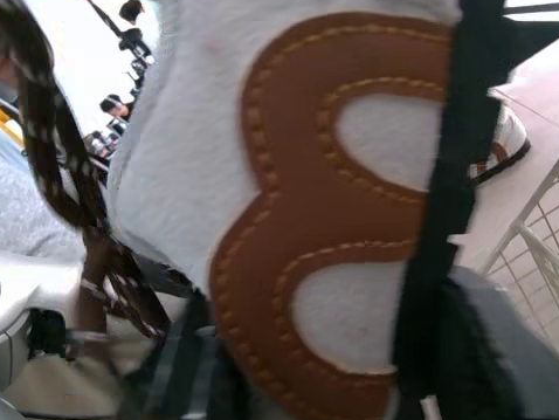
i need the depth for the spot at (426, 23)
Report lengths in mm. ~67 mm.
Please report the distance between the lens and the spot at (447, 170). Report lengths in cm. ~7 cm.
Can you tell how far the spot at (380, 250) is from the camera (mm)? ~67 mm.
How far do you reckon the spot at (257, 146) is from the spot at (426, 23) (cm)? ~3 cm.
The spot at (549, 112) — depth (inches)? ~20 in.
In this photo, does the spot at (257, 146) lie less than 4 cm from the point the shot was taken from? No.
